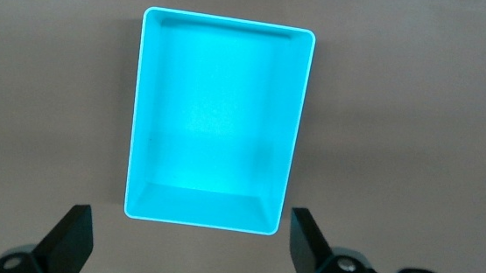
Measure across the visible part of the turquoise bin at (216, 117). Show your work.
True span ≈ 22.5 cm
Edges: (133, 111), (298, 132)
Span in the image = sqrt((298 - 133)^2 + (132 - 111)^2) = 166 px
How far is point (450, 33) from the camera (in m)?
0.564
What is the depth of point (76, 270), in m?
0.134
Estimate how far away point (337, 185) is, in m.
0.611
